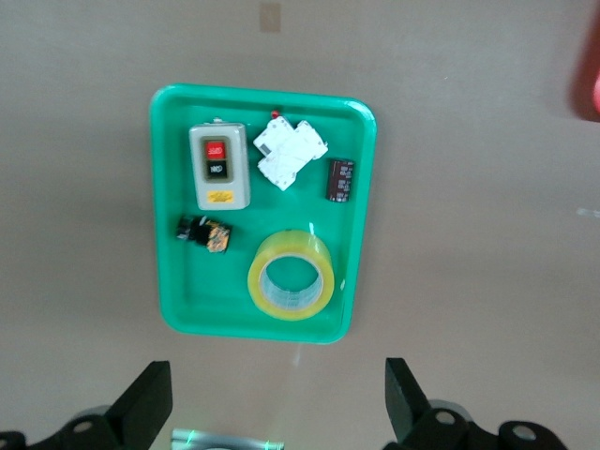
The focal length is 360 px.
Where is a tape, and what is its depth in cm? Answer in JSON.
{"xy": [282, 304], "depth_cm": 49.0}
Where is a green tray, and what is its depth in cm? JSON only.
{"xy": [202, 286], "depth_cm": 52.3}
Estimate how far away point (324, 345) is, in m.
0.56
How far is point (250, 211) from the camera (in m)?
0.48
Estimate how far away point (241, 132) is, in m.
0.41
